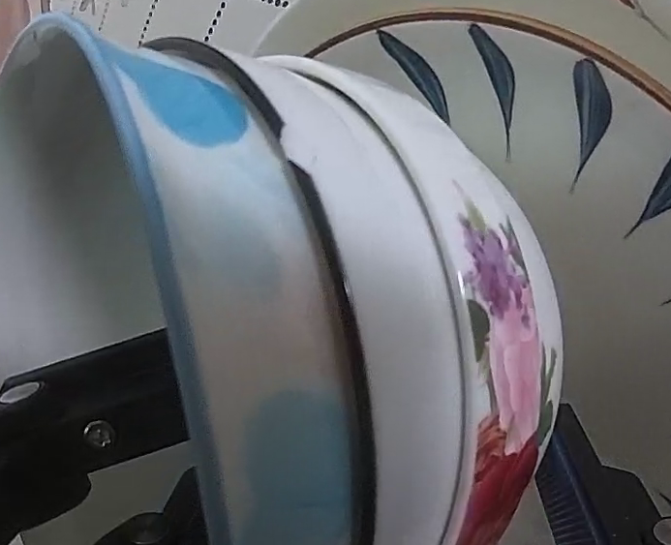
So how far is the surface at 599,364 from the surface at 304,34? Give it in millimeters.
It comes to 107 mm.
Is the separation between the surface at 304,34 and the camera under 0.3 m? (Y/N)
Y
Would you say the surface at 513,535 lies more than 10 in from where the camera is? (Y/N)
N
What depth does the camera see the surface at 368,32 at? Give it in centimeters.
Roughly 12.4 cm from the viewpoint.
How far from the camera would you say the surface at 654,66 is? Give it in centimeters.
It's about 8.3 cm away.
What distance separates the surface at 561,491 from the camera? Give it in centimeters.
That's 9.5 cm.
